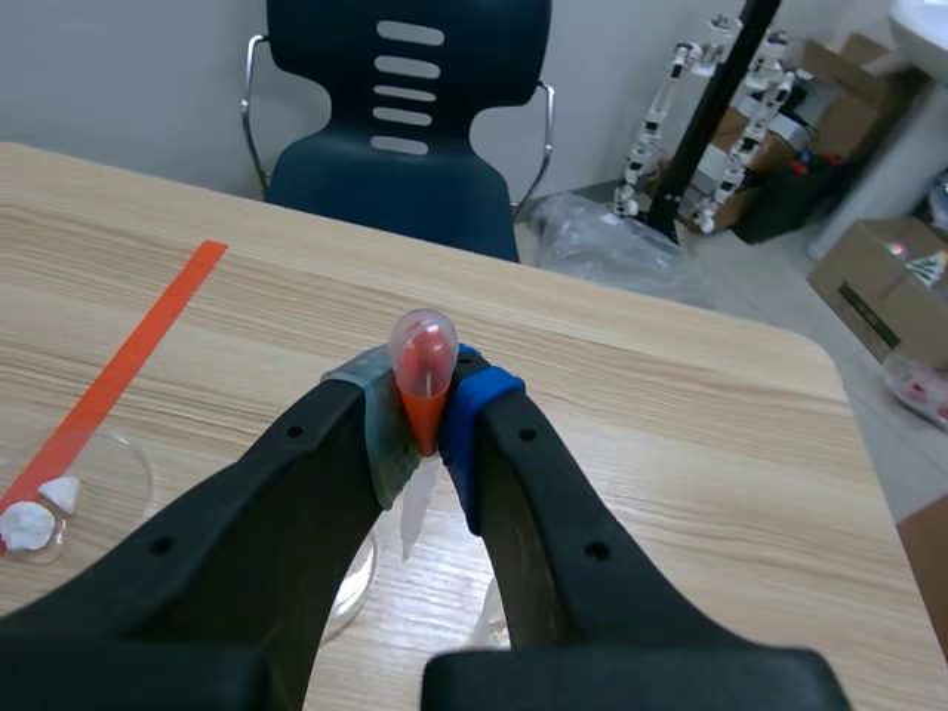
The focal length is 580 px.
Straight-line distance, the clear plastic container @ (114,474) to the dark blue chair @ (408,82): 0.868 m.
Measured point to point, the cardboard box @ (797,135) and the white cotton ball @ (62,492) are 1.968 m apart.
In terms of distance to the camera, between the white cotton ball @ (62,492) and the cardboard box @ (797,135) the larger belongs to the cardboard box.
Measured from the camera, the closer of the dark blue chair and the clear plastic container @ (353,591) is the clear plastic container.
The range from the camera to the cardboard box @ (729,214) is 1.831 m.
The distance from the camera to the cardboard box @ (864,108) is 1.683 m.
